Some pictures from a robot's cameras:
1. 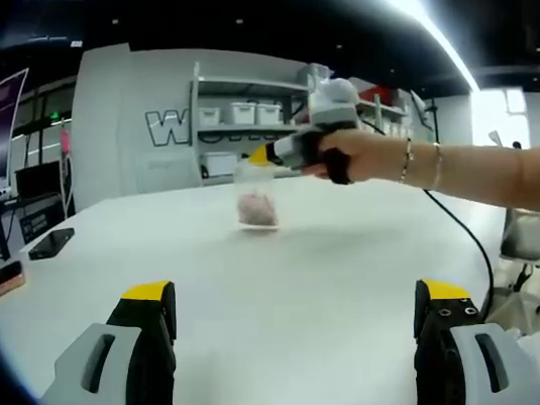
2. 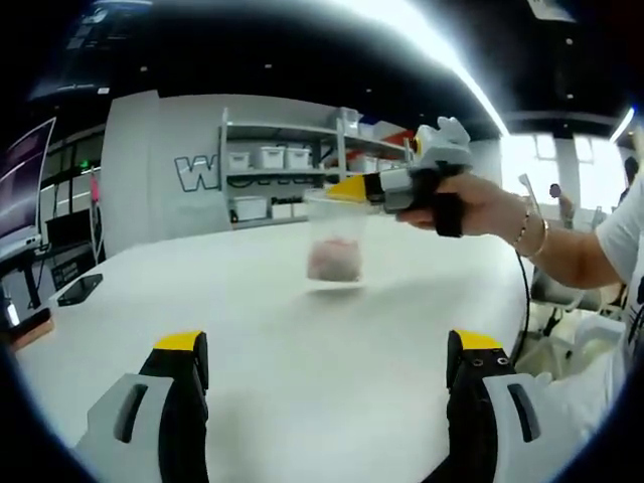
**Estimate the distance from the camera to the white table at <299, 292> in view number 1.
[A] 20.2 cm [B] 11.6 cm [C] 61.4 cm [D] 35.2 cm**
[A]

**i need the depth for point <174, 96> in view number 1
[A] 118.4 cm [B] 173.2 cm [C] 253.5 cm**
[C]

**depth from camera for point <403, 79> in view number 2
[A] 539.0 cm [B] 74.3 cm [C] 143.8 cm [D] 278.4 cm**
[D]

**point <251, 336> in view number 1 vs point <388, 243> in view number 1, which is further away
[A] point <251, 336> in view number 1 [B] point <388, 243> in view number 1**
[B]

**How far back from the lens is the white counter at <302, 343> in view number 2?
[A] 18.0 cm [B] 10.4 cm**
[A]

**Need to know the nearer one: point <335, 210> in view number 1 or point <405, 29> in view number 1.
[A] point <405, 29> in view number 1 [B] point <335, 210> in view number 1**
[B]

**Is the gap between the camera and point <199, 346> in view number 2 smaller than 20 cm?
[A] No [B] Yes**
[B]

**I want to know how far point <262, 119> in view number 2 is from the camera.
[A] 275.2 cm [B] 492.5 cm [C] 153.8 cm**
[A]

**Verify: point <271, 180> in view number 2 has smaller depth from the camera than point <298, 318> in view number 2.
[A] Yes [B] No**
[B]

